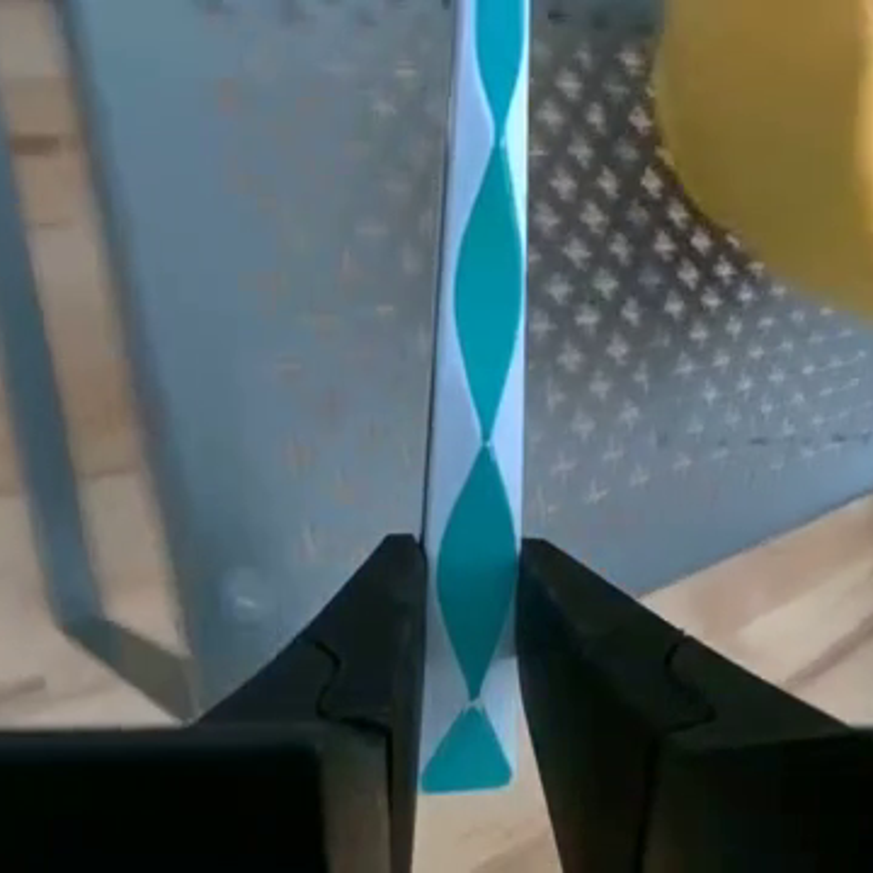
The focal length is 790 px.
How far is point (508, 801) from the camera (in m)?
0.353
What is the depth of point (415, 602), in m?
0.084
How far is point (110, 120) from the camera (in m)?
0.124
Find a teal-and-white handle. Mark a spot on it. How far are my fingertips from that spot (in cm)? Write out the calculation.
Where the fingertips would meet: pixel (472, 581), depth ≈ 11.0 cm
Teal-and-white handle: pixel (471, 532), depth ≈ 9.8 cm
Ahead = object depth - fingertip depth = 9.8 - 11.0 = -1.2 cm
Right of the fingertips ≈ -0.1 cm
Down from the fingertips ≈ -0.8 cm
Straight-line distance = √(ahead² + right² + down²) = √((-1.2)² + (-0.1)² + (-0.8)²) = 1.4 cm
